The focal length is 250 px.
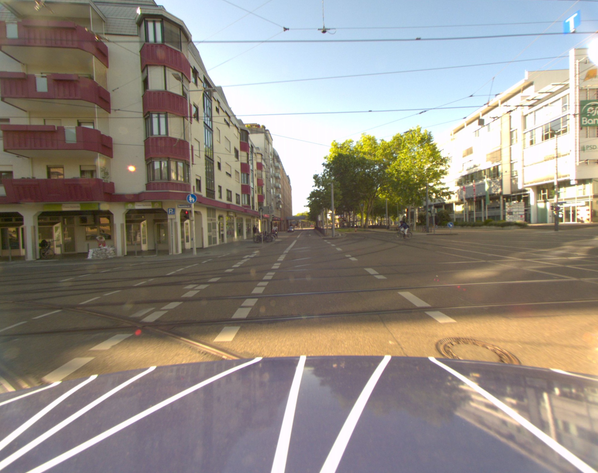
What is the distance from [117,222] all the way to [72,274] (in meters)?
5.85

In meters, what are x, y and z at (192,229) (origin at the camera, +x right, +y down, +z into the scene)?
(-8.43, -0.54, 19.99)

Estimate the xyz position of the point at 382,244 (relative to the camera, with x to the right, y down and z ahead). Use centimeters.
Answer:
(573, 57, 1716)

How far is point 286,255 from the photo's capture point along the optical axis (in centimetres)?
1420

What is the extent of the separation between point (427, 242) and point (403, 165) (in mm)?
19933

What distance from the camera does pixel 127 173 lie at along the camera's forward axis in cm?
1567

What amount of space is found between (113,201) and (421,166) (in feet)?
113

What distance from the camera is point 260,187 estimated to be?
43.3 metres

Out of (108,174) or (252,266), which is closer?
(252,266)

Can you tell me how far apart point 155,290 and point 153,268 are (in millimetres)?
4848

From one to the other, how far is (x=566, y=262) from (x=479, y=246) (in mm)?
5615

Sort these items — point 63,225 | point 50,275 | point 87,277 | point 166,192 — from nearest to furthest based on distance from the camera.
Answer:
point 87,277 < point 50,275 < point 166,192 < point 63,225

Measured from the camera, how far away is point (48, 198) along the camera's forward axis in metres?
14.2

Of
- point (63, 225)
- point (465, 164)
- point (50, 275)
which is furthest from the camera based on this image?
point (465, 164)

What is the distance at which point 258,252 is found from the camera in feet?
53.5

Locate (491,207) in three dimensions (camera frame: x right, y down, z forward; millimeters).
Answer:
(41919, -6292, 53575)

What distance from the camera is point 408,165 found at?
113 feet

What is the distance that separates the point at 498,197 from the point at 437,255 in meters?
56.1

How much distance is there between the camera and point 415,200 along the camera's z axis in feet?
113

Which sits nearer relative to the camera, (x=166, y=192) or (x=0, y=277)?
(x=0, y=277)

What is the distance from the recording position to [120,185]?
15.7m

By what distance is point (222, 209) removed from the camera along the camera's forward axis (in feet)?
77.5

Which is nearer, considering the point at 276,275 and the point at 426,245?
the point at 276,275
